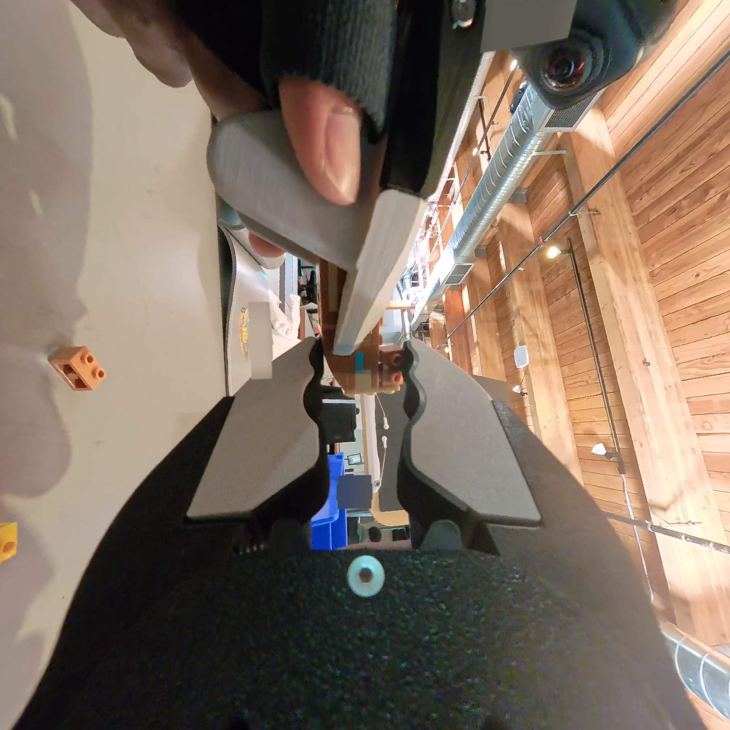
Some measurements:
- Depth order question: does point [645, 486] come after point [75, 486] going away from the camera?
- Yes
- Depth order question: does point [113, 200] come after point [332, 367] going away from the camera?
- Yes
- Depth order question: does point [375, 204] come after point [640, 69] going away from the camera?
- No
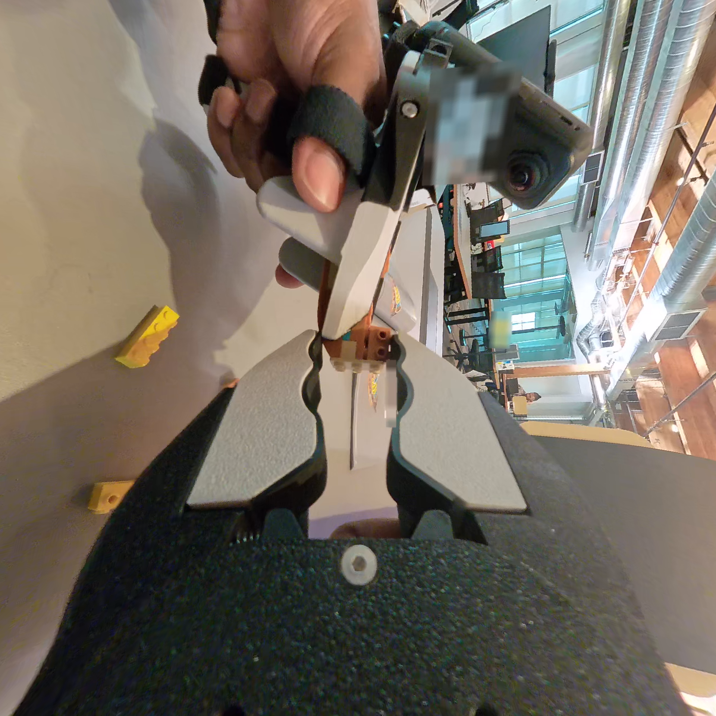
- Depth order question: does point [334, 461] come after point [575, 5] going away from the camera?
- No
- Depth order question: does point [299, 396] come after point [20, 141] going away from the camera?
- No
